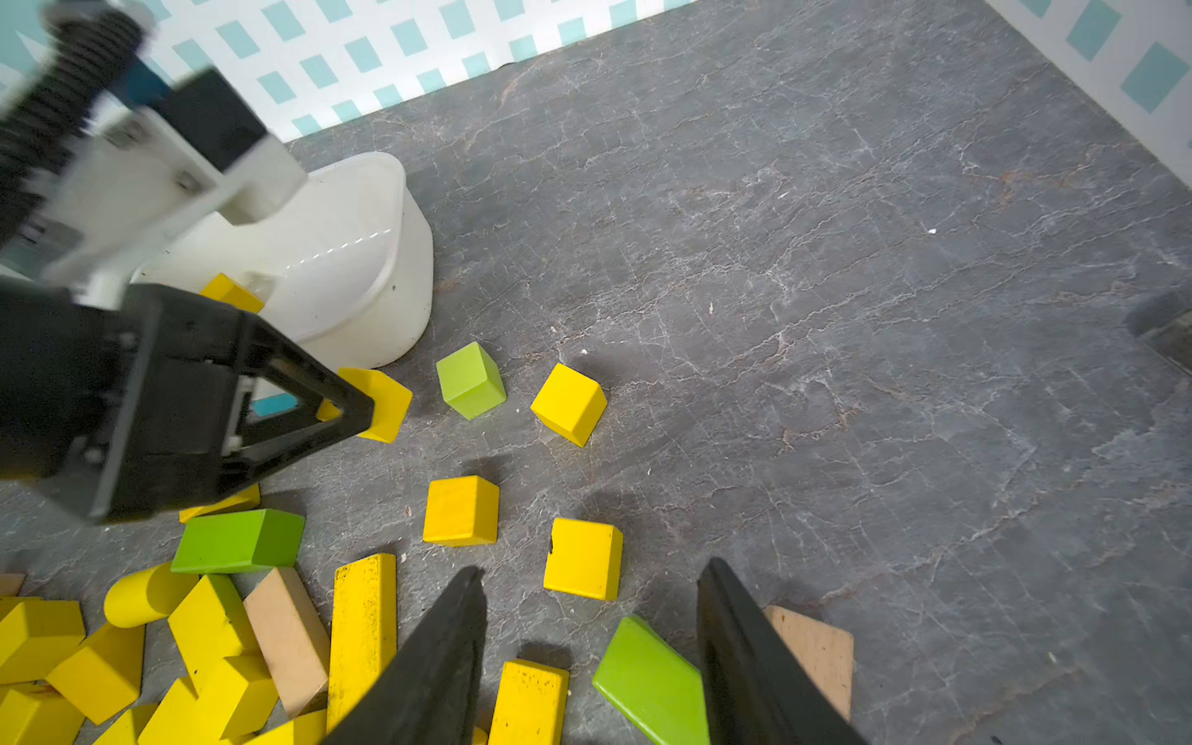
Is the green block at [238, 541] small enough across to fit a 0.6 in opening? No.
Hey, how wide's the yellow cube at [461, 500]? 1.5 in or so.
Compute the norm of the vector from the yellow block at [531, 696] to the green block at [238, 541]. About 7.7 in, straight-line.
